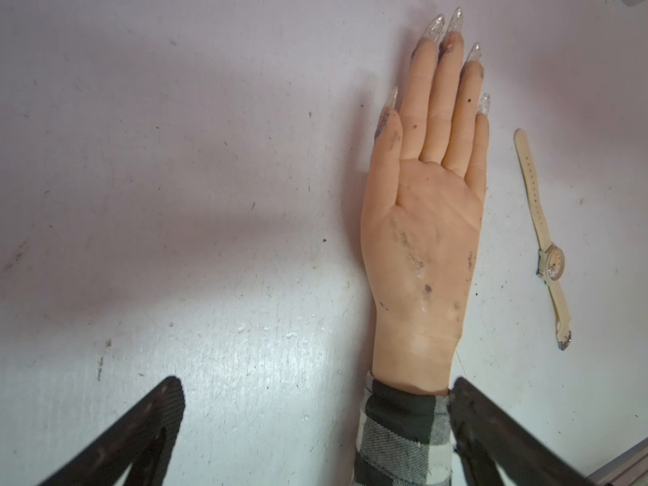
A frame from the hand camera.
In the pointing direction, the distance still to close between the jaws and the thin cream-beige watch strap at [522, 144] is 0.179 m.
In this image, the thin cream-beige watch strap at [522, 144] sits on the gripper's right.
